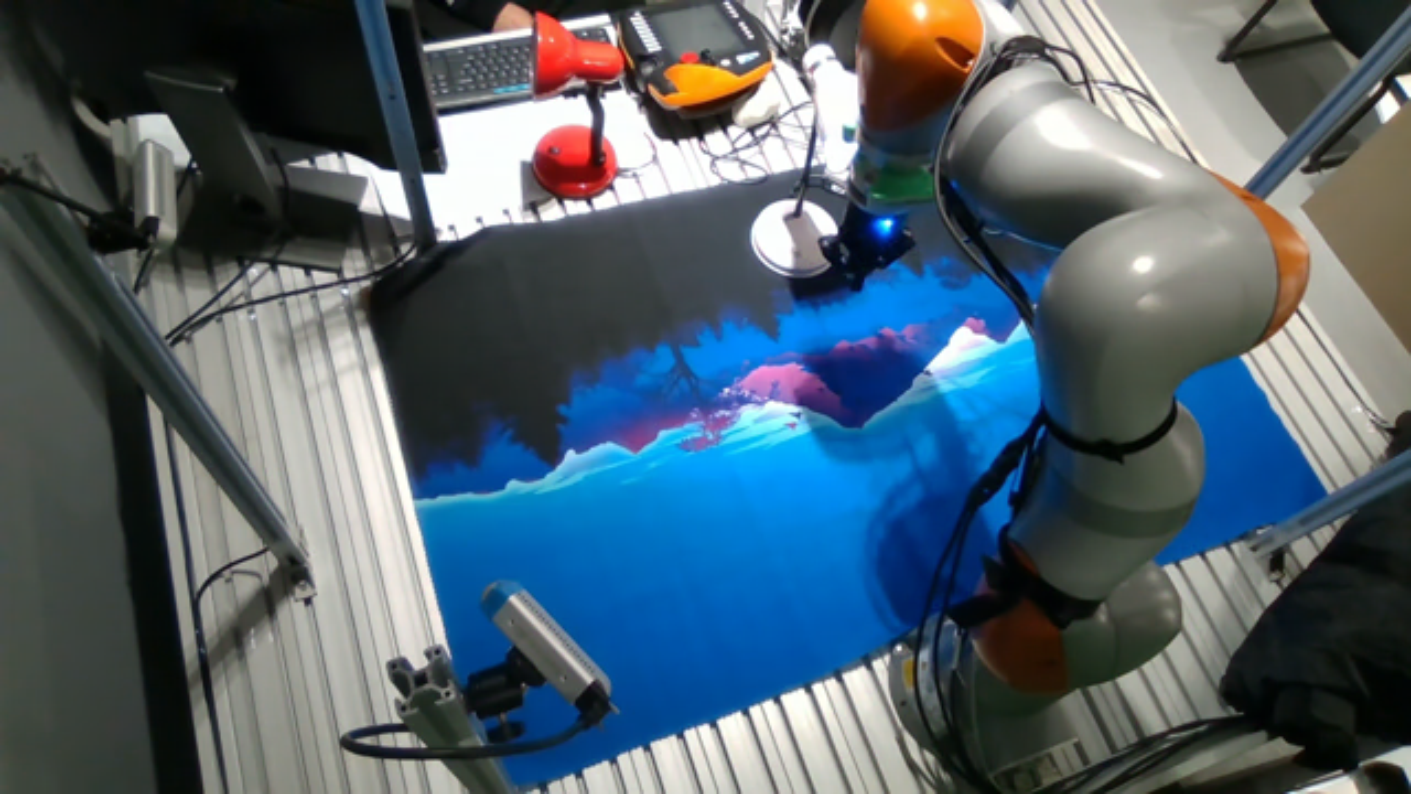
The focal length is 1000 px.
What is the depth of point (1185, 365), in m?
0.756
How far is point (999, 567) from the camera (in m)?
0.963
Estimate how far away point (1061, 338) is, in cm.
76.7
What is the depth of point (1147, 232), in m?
0.753
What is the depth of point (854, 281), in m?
1.320
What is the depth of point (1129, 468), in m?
0.825
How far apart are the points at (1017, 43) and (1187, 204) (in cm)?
32.4
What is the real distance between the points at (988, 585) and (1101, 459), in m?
0.199
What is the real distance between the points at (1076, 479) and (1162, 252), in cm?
22.2
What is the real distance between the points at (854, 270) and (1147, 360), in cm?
58.6
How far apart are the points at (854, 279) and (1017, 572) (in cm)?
50.4
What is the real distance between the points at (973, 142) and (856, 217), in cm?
31.9
